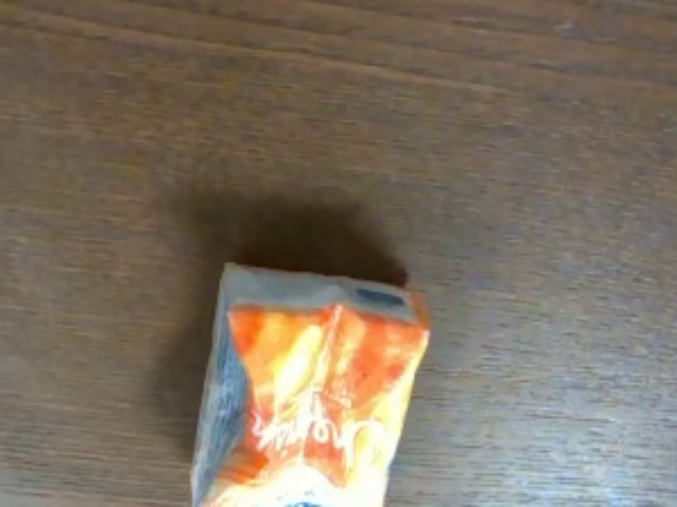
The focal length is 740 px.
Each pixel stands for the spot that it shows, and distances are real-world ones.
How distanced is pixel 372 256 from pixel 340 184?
0.022m

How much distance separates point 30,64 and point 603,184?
14.5 centimetres

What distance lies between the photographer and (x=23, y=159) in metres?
0.183

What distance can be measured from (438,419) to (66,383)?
0.109 metres

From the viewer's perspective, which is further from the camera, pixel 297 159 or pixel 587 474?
pixel 587 474

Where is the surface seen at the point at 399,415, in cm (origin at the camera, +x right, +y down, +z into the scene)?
(1.5, 4.1, 18.4)

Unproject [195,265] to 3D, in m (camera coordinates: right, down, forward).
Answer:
(-0.038, 0.003, 0.196)

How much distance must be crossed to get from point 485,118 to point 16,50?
0.374 feet

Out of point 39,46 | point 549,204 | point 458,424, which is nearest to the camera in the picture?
point 39,46

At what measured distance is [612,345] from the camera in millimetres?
210

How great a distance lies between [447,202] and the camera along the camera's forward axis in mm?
193

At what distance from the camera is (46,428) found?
212 mm

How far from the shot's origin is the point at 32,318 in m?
0.199

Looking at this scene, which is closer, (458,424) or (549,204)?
(549,204)

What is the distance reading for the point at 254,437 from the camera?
18.0 centimetres

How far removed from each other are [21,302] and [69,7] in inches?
3.12

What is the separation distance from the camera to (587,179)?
19.3 centimetres

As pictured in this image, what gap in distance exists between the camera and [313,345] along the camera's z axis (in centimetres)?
17.4

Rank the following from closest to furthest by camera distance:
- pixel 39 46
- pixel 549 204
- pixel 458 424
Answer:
1. pixel 39 46
2. pixel 549 204
3. pixel 458 424

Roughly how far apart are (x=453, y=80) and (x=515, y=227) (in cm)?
4.2

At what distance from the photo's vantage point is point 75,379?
207 mm

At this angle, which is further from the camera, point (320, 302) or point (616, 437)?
point (616, 437)

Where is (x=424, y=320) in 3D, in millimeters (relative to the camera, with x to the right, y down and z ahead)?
(21, 17, 185)
